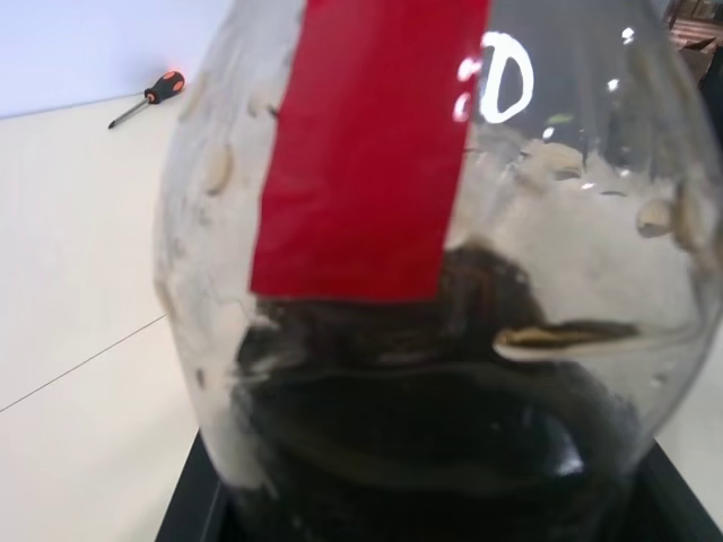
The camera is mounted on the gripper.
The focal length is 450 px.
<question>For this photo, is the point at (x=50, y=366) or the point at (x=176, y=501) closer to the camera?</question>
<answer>the point at (x=176, y=501)</answer>
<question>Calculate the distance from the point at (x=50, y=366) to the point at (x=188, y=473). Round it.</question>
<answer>8 in</answer>
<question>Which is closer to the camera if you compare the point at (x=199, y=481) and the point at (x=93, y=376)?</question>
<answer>the point at (x=199, y=481)</answer>
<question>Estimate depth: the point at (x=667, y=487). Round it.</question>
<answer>3 in</answer>
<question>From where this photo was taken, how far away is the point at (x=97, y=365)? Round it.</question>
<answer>9 in</answer>
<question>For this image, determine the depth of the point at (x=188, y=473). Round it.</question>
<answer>3 in</answer>
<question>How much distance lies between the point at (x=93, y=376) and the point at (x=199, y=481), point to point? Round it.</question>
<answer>8 in</answer>
